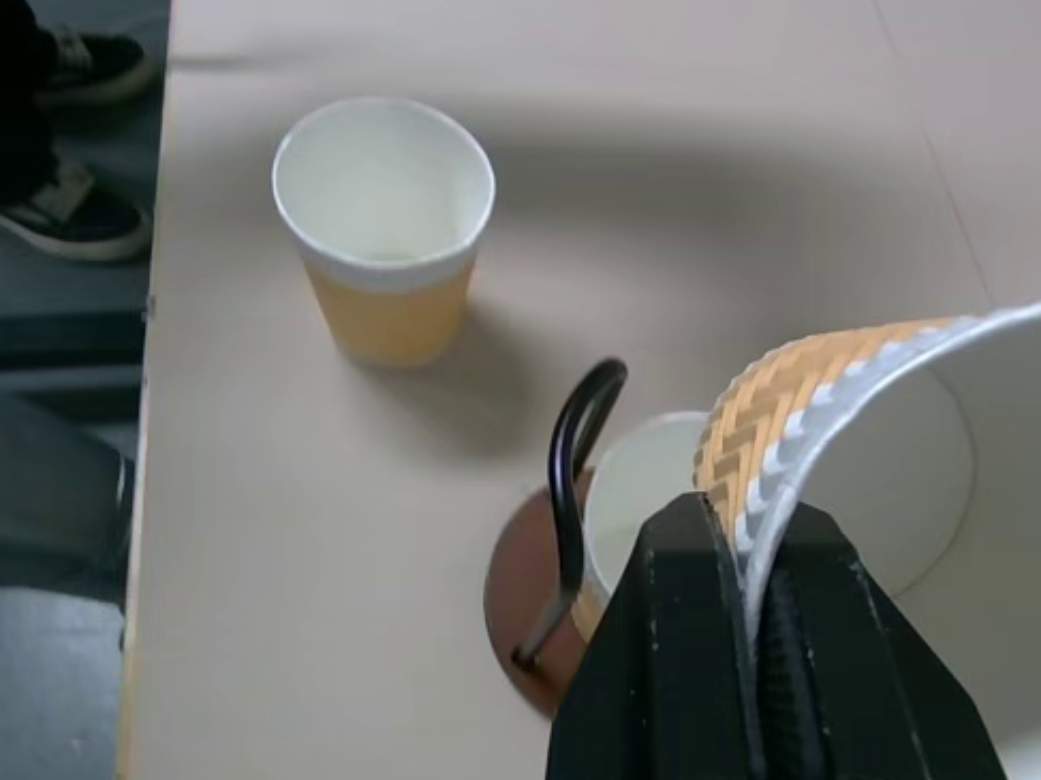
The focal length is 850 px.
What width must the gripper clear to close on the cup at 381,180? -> 7.3 centimetres.
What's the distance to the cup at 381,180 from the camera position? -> 32.2 centimetres.
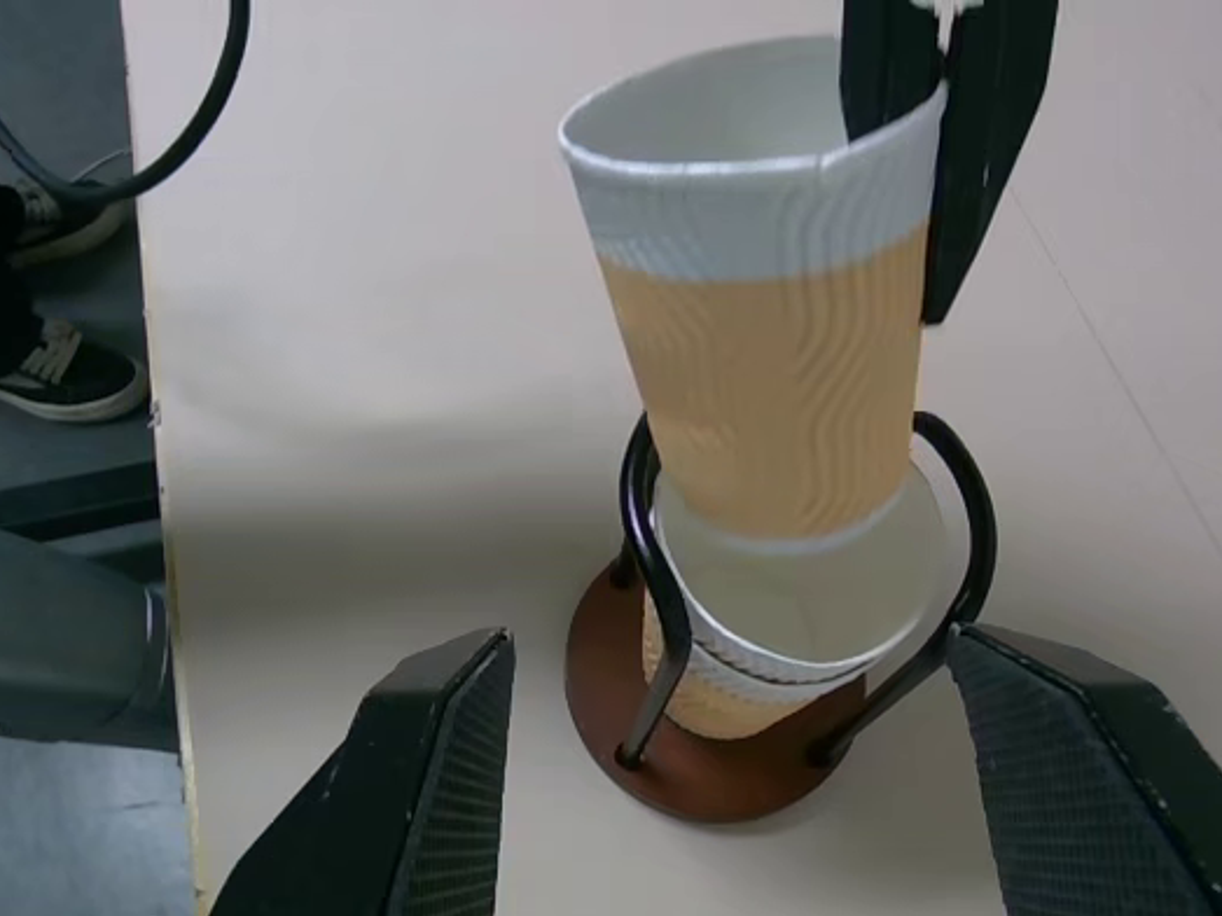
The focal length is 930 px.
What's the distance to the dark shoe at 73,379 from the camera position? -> 111.9 centimetres.
